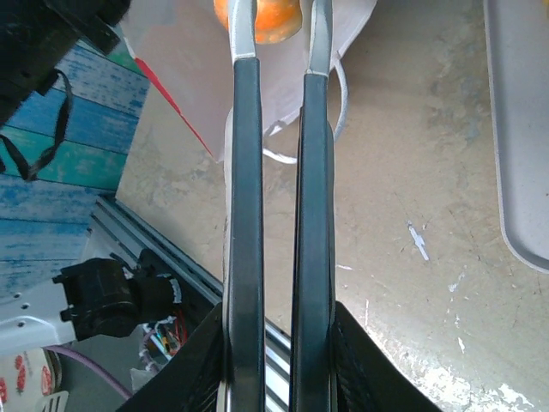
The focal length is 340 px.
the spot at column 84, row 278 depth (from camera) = 38 cm
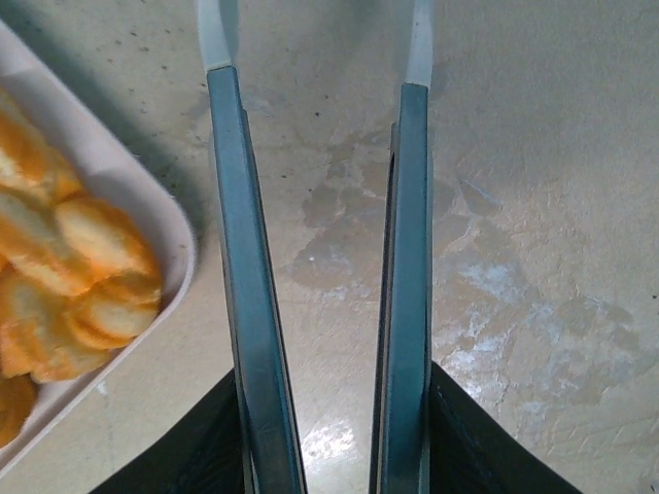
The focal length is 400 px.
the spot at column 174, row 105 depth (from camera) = 18 cm
